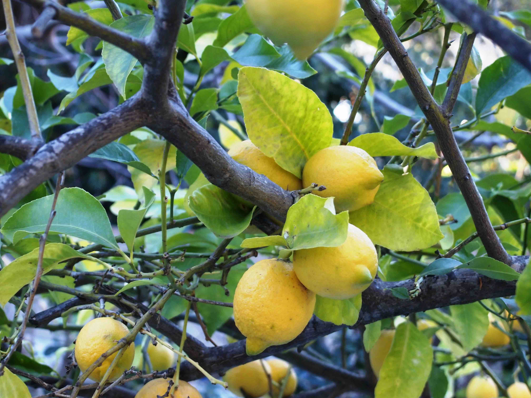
point-to-point distance the ripe lemon @ (271, 305)–the yellowing leaf @ (283, 118) = 169 millimeters
the ripe lemon @ (271, 305) depth estimate = 535 millimeters
the yellowing leaf @ (283, 118) z distance from camera = 584 millimeters
required jaw opening for the ripe lemon @ (271, 305) = 67 millimeters
grip width for the yellowing leaf @ (283, 118) = 71 millimeters
